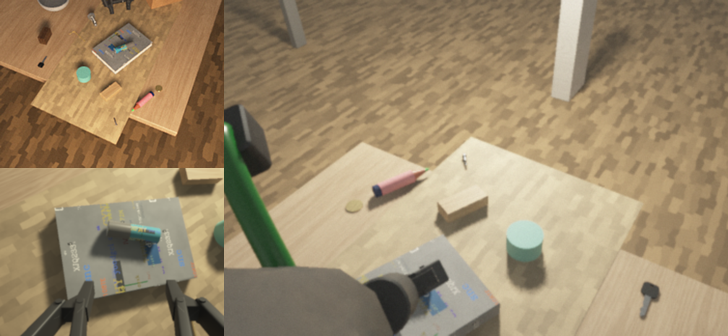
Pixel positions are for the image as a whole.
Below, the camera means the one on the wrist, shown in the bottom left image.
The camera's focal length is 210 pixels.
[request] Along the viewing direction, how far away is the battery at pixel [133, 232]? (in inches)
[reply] 10.7 inches
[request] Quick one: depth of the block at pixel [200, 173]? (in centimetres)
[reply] 33.1 centimetres
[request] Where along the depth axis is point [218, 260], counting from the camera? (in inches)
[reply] 13.0 inches
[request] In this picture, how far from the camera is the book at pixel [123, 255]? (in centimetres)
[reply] 28.5 centimetres
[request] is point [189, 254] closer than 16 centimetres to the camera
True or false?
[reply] false
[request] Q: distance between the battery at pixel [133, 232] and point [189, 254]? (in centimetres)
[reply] 9.4 centimetres
